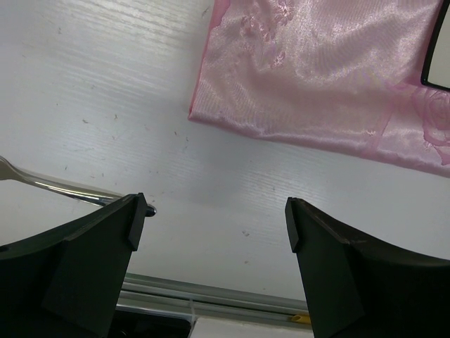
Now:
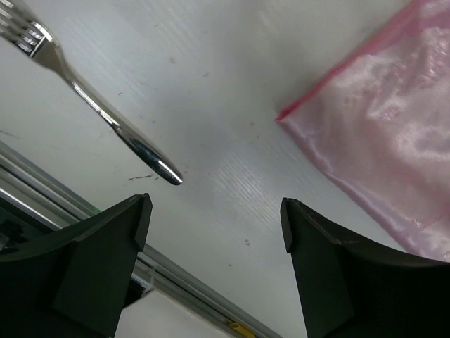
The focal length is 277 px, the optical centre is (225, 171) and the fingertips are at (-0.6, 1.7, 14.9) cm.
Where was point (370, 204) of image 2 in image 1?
[317, 139]
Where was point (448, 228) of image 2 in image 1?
[405, 121]
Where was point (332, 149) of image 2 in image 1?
[248, 114]
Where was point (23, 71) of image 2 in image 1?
out of view
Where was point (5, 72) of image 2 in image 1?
out of view
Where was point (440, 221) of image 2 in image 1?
[392, 120]
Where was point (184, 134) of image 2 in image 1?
[131, 171]
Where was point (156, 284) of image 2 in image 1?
[198, 312]
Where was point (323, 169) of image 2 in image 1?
[253, 134]
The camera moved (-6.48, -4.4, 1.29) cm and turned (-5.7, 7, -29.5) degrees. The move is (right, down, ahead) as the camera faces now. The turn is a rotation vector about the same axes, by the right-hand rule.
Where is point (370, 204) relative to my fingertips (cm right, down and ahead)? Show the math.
Match in image 1: (317, 139)
Lens distortion: small
Without the rotation = (317, 139) rotated by (5.7, -7, 29.5) degrees = (293, 154)
Shift in x = 293 - 370 = -77 px
Pixels from centre = 293 - 225 = 68 px
Depth = (focal length * move right - pixels from centre * move ahead) / shift = (277 * (-6.48) - 68 * 1.29) / (-77) = (-1794.96 - 87.72) / (-77) = -1882.68 / (-77) = 24.5 cm
Right of the camera = (x - centre x) * depth / focal length = (370 - 225) * 24.5 / 277 = 12.8 cm
Down from the camera = (y - centre y) * depth / focal length = (204 - 171) * 24.5 / 277 = 2.9 cm
Offset = (right, down, depth) - fingertips = (12.8, 2.9, 24.5) - (-0.6, 1.7, 14.9) = (13.4, 1.2, 9.6) cm
Is that point where the fingertips would close? no
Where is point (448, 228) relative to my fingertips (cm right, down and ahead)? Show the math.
Match in image 1: (405, 121)
Lens distortion: small
Without the rotation = (405, 121) rotated by (5.7, -7, 29.5) degrees = (370, 180)
Shift in x = 370 - 448 = -78 px
Pixels from centre = 370 - 225 = 145 px
Depth = (focal length * move right - pixels from centre * move ahead) / shift = (277 * (-6.48) - 145 * 1.29) / (-78) = (-1794.96 - 187.05) / (-78) = -1982.01 / (-78) = 25.4 cm
Right of the camera ~ 20.8 cm
Down from the camera ~ 5.3 cm
Offset = (right, down, depth) - fingertips = (20.8, 5.3, 25.4) - (-0.6, 1.7, 14.9) = (21.4, 3.6, 10.5) cm
Is that point where the fingertips would close? no
